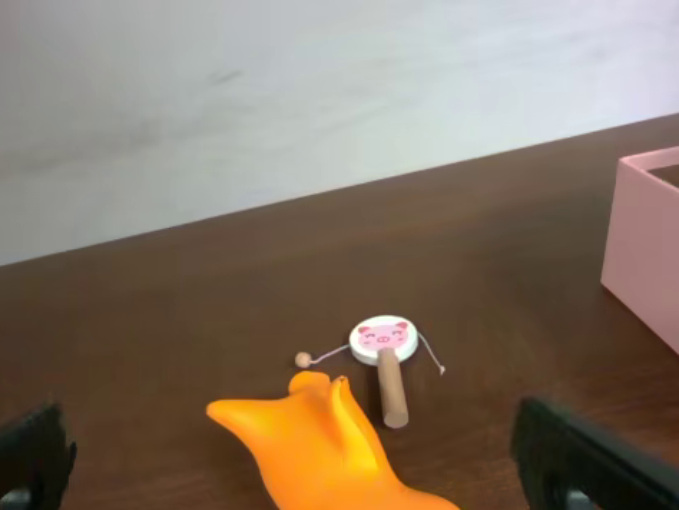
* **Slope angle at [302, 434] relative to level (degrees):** 23
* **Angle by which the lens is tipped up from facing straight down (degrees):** 59
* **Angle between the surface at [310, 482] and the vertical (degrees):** 47
